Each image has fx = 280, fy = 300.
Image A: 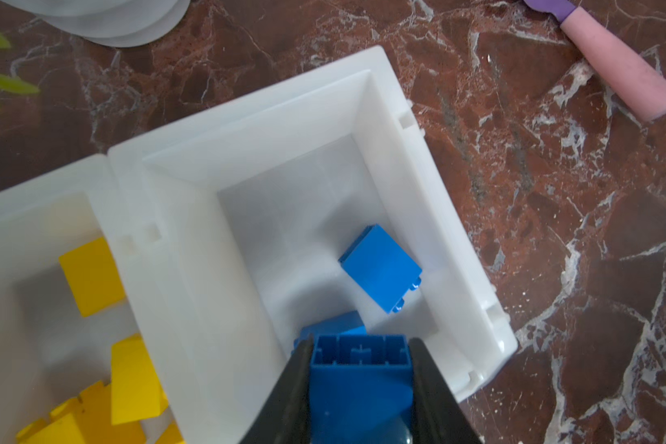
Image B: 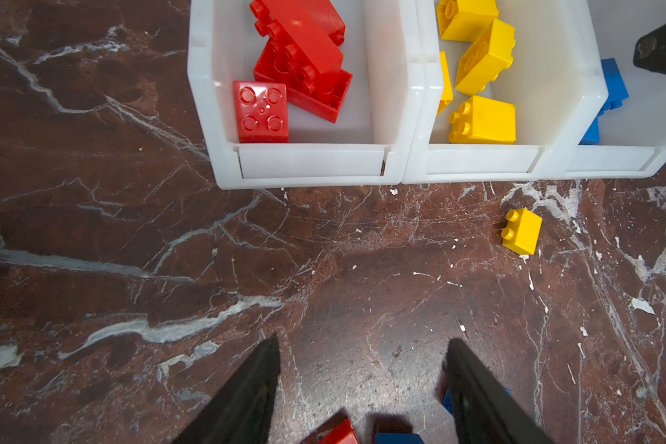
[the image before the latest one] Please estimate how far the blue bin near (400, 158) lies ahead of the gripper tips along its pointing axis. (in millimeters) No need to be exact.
65

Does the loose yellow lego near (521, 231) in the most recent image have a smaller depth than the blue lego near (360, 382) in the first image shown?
No.

